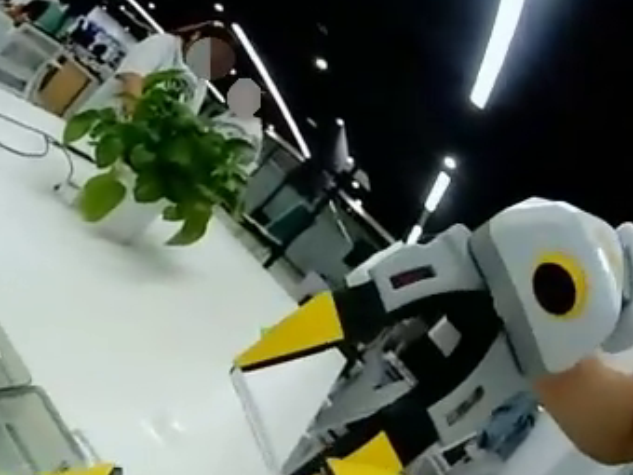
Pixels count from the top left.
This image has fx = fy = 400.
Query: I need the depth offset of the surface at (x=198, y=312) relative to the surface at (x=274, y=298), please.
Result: Approx. -2.5ft.
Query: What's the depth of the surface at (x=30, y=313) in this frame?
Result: Approx. 1.0ft.
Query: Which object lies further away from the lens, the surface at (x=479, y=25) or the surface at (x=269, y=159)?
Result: The surface at (x=269, y=159).
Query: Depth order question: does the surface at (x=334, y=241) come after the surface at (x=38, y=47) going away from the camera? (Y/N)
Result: Y.
